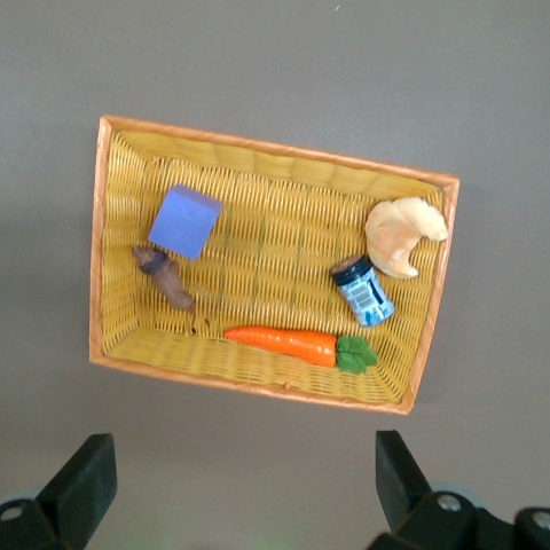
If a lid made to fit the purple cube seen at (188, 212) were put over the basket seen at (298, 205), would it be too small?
yes

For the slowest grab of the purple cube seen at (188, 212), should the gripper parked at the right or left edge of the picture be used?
right

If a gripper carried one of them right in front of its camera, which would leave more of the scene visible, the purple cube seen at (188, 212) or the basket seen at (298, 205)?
the purple cube

